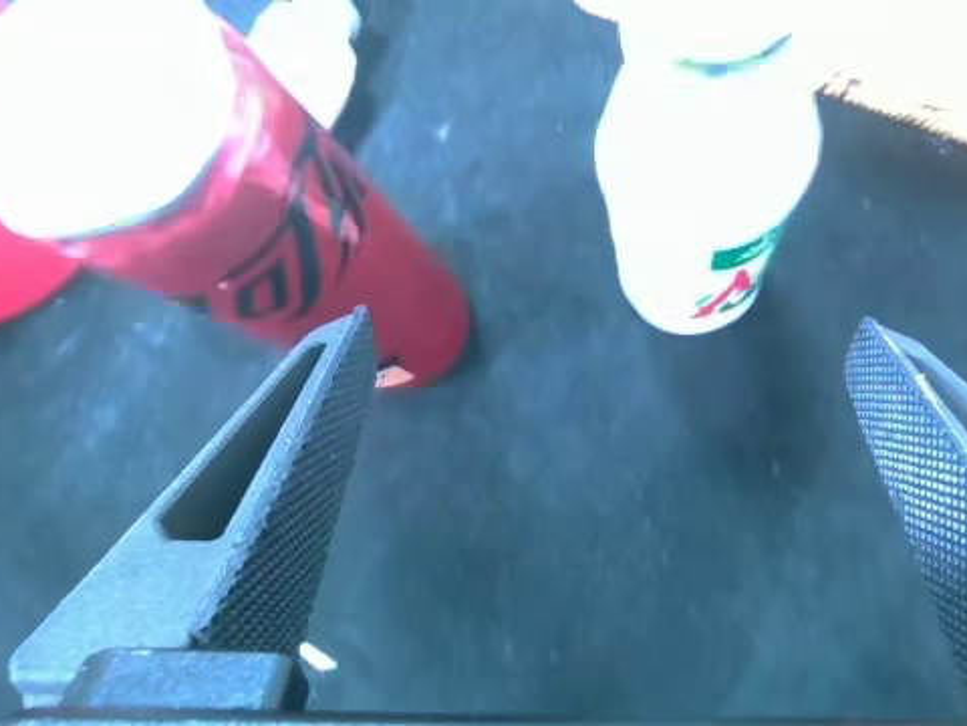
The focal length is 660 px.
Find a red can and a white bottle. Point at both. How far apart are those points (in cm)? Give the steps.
Red can: at (281, 245), depth ≈ 13.7 cm
White bottle: at (708, 150), depth ≈ 13.1 cm
Gap in the image plane ≈ 9.0 cm
Depth gap = 13.7 - 13.1 = 0.6 cm
Total distance = √(gap in the image plane² + depth gap²) = √(9.0² + 0.6²) = 9.0 cm
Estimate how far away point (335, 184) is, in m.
0.15
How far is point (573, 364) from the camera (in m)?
0.24
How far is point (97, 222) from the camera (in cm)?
11.0
